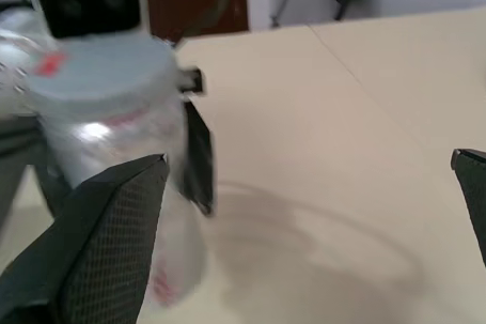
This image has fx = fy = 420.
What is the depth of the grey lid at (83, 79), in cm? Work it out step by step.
Real span: about 4.8 cm
Edge pixels: (27, 91), (175, 61)
Span in pixels = sqrt((175 - 27)^2 + (91 - 61)^2) = 151 px
Distance from the camera = focal length * real span / span in pixels = 420 * 4.8 / 151 = 13.4 cm
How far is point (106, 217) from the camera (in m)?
0.07
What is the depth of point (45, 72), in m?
0.14
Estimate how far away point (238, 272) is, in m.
0.30
